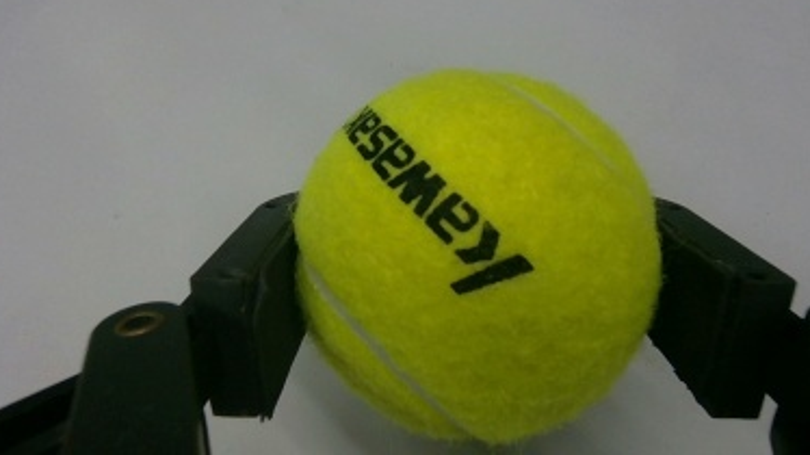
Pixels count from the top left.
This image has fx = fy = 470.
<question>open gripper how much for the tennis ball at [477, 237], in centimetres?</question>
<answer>Roughly 5.7 centimetres.</answer>
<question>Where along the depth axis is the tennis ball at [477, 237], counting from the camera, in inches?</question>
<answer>Roughly 2.5 inches.</answer>
